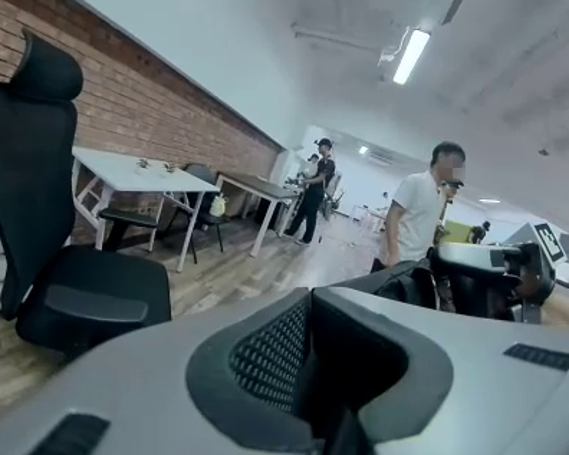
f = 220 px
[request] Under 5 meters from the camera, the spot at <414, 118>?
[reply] yes
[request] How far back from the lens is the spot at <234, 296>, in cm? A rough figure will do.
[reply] 168 centimeters
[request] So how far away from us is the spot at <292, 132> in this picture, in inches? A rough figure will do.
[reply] 144 inches
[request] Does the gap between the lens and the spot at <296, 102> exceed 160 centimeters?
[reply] yes
